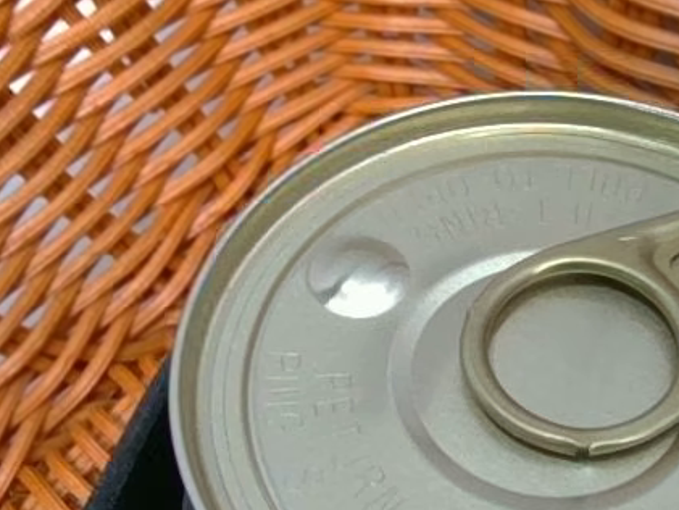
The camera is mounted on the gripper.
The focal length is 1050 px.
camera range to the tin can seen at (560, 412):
8.8cm
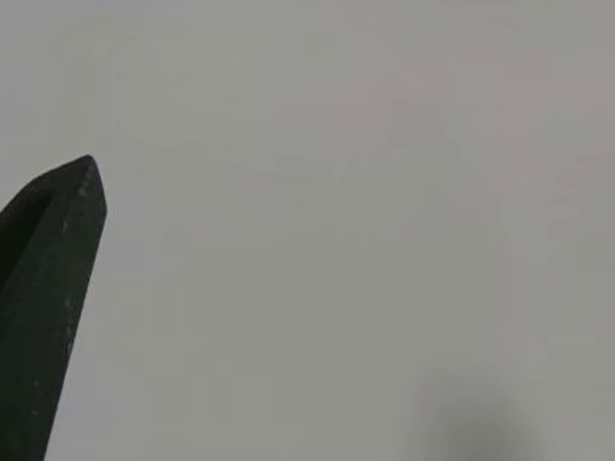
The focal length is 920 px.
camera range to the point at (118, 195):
26.0cm
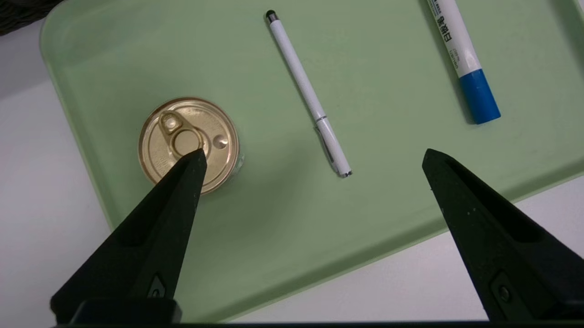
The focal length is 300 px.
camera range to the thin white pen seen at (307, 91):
22.3cm
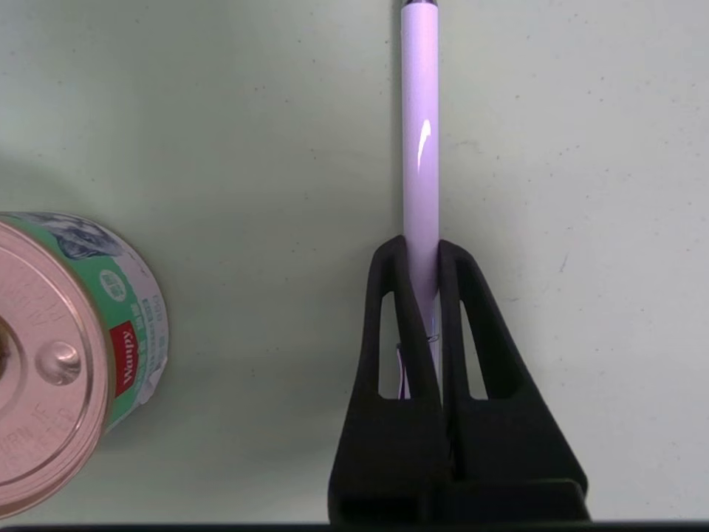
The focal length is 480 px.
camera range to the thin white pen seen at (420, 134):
11.9cm
